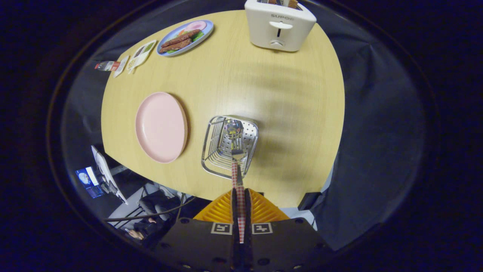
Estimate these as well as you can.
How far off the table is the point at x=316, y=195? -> 1.8 centimeters
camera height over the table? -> 26.9 centimeters
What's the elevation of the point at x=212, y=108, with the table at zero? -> 0.0 centimeters
